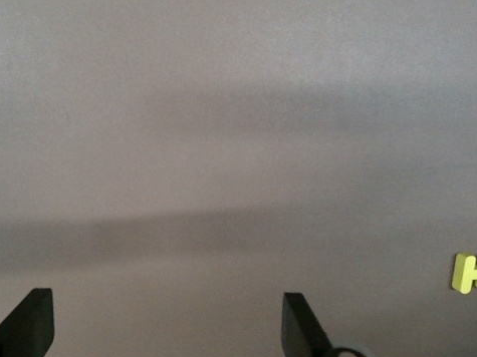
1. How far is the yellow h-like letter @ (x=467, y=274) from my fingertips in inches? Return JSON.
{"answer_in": 10.1}
